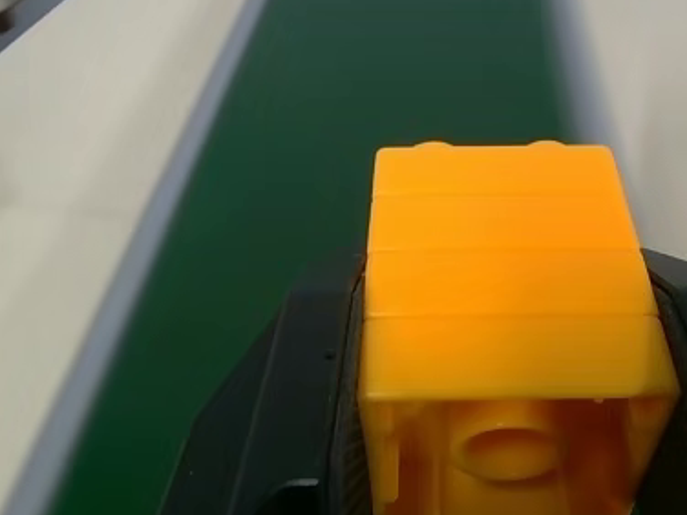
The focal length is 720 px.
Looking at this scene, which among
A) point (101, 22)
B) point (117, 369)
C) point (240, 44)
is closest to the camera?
point (117, 369)

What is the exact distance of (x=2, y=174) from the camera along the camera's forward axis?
27.9 cm

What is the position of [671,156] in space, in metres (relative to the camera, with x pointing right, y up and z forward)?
(0.119, 0.037, 0.249)

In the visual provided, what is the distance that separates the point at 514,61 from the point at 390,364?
0.391 ft

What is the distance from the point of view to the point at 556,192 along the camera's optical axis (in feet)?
0.283

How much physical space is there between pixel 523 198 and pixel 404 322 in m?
0.023

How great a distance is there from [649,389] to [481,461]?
20mm

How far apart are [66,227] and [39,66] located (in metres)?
0.121

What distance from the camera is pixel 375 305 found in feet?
0.257

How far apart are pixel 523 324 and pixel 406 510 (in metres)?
0.026

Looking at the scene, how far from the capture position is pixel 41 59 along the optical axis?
342mm

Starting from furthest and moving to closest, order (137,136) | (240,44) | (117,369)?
(137,136) > (240,44) > (117,369)

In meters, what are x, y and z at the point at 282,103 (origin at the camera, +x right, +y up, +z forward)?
(-0.013, 0.035, 0.164)

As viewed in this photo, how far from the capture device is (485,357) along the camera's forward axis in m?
0.073

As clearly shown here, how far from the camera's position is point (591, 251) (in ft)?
0.261

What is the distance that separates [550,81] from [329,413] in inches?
4.87

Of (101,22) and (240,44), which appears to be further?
(101,22)

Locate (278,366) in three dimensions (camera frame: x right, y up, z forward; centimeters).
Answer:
(-0.6, -1.0, 6.9)

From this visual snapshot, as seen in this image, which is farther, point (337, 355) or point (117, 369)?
point (117, 369)

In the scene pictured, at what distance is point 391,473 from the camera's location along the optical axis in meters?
0.080

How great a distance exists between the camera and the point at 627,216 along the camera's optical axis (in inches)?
3.24

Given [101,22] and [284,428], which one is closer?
[284,428]

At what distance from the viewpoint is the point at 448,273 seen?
3.14 inches
